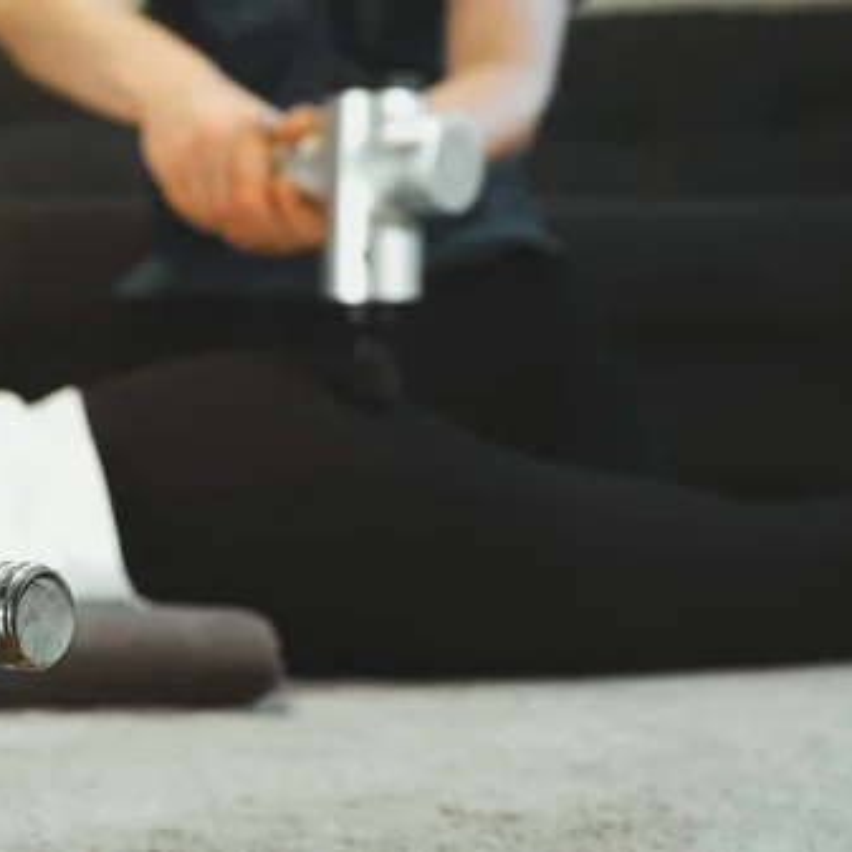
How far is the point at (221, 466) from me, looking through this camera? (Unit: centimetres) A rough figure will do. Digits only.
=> 177
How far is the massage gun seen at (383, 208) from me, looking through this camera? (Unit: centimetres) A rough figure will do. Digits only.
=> 178
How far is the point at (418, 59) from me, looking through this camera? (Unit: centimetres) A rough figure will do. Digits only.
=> 211
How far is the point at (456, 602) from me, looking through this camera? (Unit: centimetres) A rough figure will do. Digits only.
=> 179
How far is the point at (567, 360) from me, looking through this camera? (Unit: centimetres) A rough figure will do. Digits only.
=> 199
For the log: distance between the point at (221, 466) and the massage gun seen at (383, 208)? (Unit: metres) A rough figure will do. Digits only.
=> 0.21
